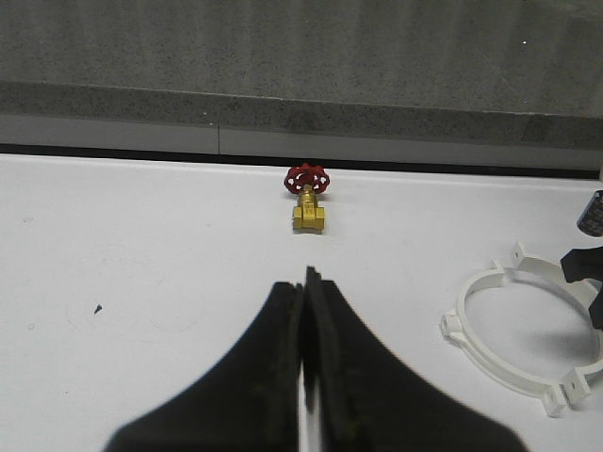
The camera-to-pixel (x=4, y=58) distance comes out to 54.8cm.
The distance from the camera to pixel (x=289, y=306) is 10.5cm.
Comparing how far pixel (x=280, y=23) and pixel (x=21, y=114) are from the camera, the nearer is pixel (x=21, y=114).
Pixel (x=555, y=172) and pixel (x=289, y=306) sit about 62.6cm from each other.
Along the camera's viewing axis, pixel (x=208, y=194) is 54.0cm out.
